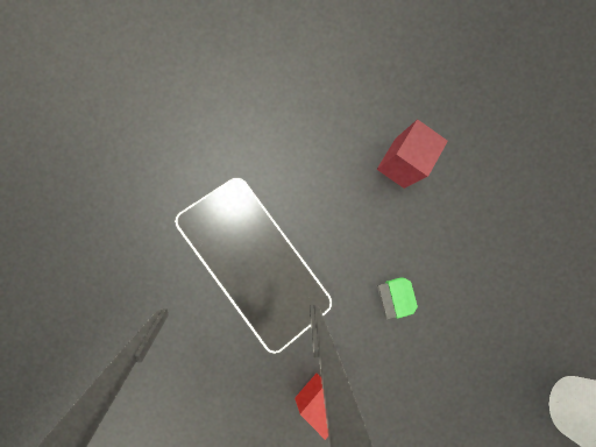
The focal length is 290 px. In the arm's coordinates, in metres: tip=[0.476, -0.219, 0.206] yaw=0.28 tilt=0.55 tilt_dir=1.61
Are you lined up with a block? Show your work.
Block: at (313, 405)
Spot straight below the gripper: (243, 289)
Error right in the picture ≈ 0.056 m
Error up in the picture ≈ -0.092 m
Picture right, in the arm's axes = (cos(yaw), sin(yaw)) = (cos(0.28), sin(0.28)) = (0.961, 0.276)
Picture up, in the arm's axes = (-sin(yaw), cos(yaw)) = (-0.276, 0.961)
Move = error right * picture right + error up * picture up = 0.056 * (0.961, 0.276) + (-0.092) * (-0.276, 0.961) = (0.079, -0.073) m
Target = tip + move = (0.476, -0.219) + (0.079, -0.073) = (0.555, -0.292) m
Length of the move = sqrt(0.079^2 + (-0.073)^2) = 0.108 m
Lined up (within 0.02 m)? 0.108 >= 0.02, so no
